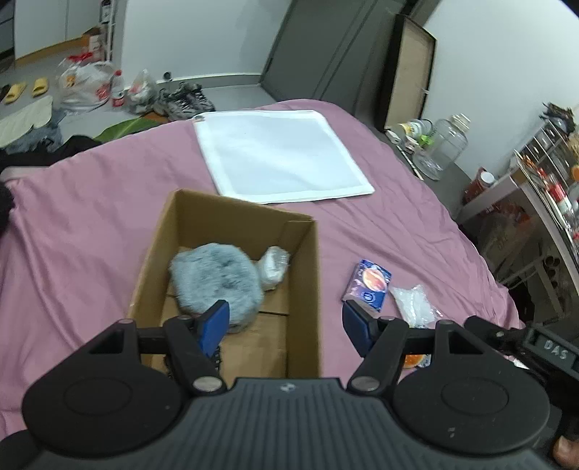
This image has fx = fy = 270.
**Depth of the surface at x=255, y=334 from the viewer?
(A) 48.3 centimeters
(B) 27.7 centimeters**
(B) 27.7 centimeters

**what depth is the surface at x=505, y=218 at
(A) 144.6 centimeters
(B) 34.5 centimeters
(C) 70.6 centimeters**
(C) 70.6 centimeters

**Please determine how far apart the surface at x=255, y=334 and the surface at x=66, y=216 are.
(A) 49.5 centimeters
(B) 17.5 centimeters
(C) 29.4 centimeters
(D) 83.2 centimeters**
(C) 29.4 centimeters

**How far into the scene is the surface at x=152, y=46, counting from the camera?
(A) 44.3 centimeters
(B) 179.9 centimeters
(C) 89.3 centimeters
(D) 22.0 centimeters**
(C) 89.3 centimeters

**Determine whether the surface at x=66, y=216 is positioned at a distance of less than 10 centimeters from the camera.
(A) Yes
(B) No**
(B) No

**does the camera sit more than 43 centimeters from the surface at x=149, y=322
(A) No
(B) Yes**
(A) No

